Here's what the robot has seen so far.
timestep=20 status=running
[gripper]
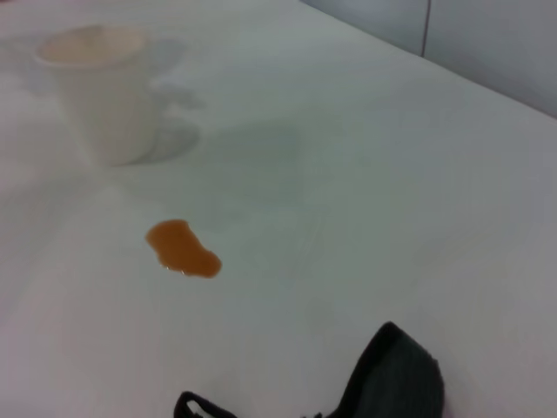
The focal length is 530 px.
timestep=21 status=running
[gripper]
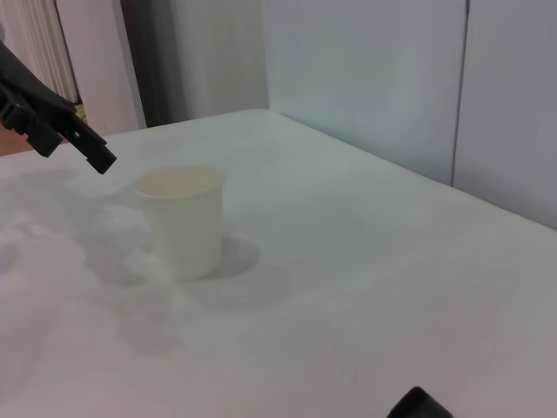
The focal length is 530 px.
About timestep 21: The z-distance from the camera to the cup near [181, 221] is 41.0 cm.
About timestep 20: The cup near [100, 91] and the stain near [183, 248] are 12.0 cm apart.
